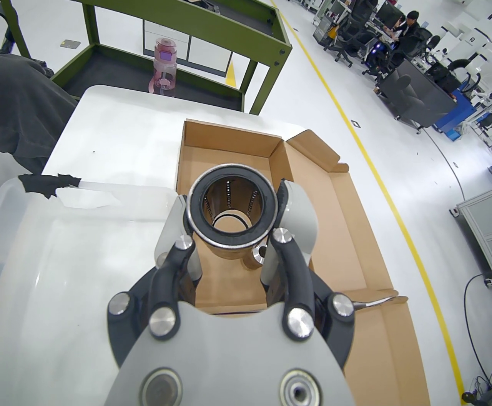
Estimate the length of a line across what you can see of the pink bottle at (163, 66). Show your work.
Real size ≈ 7.3 cm
Edges: (154, 65), (176, 68)
Apparent size = √((176 - 154)² + (68 - 65)²) = 22 px
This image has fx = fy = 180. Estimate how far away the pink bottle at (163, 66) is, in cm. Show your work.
Distance from the camera = focal length · real size / apparent size = 180 · 7.3 / 22 = 59.7 cm
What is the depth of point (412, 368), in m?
0.307
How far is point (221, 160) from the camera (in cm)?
41.6
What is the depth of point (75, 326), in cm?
22.2
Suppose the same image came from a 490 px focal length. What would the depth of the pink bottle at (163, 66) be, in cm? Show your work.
Distance from the camera = focal length · real size / apparent size = 490 · 7.3 / 22 = 162.6 cm
